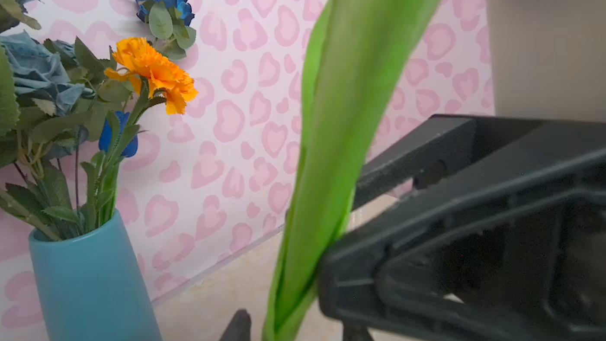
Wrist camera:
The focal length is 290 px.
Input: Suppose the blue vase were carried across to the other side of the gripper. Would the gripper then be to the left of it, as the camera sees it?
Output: yes
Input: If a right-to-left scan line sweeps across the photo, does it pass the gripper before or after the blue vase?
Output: before
